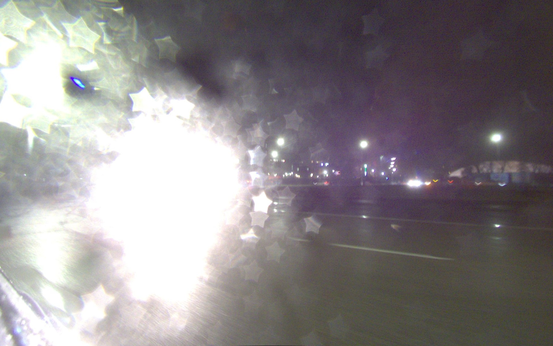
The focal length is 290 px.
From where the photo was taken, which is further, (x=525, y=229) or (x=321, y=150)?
(x=321, y=150)

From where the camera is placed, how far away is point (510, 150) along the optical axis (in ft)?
234

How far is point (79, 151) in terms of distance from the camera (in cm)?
3467

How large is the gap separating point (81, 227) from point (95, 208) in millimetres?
7875

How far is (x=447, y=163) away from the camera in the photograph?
2831 cm

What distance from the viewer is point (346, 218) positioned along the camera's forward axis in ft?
32.8

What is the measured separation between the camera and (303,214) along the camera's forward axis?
11.3m

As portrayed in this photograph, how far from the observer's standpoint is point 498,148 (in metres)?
73.0

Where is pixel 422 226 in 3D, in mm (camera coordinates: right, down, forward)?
(4237, 1499, 8103)

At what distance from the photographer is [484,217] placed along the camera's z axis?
950 centimetres

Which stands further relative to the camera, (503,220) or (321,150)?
(321,150)

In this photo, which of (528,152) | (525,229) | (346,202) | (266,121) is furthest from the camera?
(266,121)

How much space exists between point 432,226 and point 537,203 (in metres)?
8.22

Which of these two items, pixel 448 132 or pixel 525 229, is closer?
pixel 525 229

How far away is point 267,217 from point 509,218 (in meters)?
7.98

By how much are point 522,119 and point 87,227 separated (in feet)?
84.4

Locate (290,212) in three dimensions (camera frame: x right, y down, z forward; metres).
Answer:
(0.79, 1.66, 12.30)

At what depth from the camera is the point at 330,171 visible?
3093 inches

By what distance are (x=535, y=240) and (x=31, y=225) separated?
1430cm

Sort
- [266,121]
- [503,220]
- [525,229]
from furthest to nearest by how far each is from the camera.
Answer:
[266,121], [503,220], [525,229]

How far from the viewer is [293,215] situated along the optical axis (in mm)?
11046

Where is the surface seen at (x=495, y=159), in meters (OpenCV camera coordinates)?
(56.10, -3.06, 72.14)

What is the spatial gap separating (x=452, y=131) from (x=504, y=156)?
6122 centimetres
